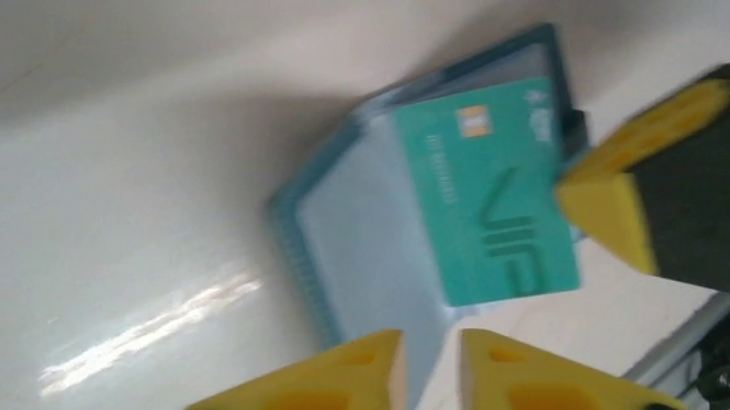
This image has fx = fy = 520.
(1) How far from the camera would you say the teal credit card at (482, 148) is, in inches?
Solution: Approx. 7.2 inches
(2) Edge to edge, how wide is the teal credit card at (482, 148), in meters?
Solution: Approx. 0.048 meters
